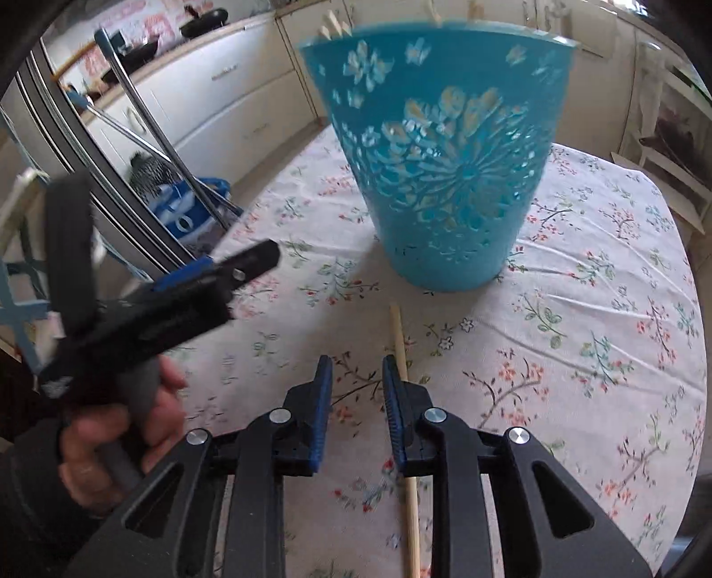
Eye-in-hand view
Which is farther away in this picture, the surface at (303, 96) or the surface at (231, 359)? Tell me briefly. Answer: Farther: the surface at (303, 96)
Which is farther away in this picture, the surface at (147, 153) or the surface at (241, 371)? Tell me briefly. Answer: Farther: the surface at (147, 153)
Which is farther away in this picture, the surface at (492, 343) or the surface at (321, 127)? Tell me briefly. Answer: Farther: the surface at (321, 127)
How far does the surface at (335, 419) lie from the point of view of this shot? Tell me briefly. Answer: Maybe 0.151m.
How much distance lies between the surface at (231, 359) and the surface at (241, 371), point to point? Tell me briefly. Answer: 0.014m or so.
